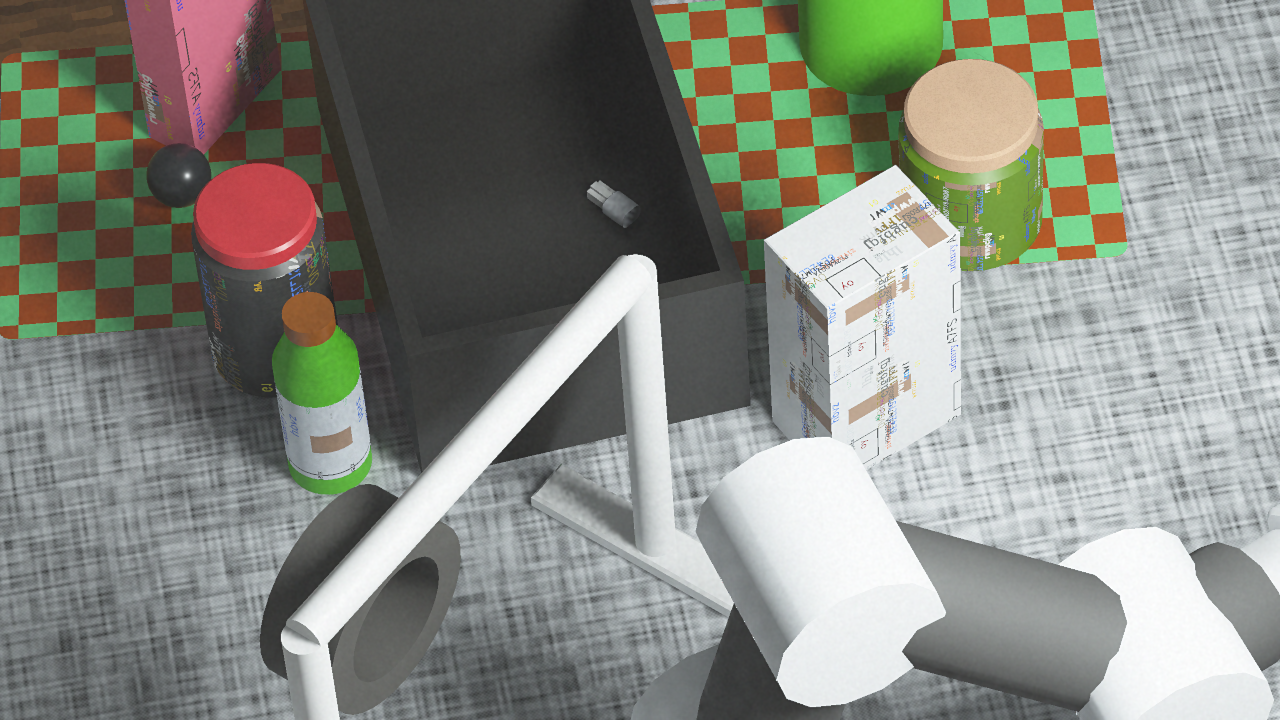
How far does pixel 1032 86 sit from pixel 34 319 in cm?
63.2

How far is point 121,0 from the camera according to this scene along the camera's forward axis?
4680 millimetres

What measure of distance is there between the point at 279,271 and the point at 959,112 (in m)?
0.42

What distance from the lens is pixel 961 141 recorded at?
3.38 metres

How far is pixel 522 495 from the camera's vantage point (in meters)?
3.37

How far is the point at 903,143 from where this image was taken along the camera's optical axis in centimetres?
340.6

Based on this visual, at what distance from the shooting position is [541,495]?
11.011 feet

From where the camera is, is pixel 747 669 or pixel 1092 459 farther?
pixel 1092 459

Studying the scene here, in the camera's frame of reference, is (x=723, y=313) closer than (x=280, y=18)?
Yes

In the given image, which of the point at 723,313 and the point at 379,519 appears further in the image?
the point at 723,313

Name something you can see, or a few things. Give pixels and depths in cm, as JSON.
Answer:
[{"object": "box", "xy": [865, 319], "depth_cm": 325.8}, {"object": "ball", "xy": [177, 174], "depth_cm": 348.7}]

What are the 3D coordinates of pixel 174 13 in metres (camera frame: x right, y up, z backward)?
(-0.279, 0.208, -3.430)

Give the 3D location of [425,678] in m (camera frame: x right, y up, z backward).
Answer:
(-0.124, -0.183, -3.295)

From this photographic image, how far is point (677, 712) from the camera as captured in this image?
3.09 meters

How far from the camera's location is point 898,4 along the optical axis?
3.48m

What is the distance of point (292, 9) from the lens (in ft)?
15.31

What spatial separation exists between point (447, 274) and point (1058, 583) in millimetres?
597

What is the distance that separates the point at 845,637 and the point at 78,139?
80.2 centimetres
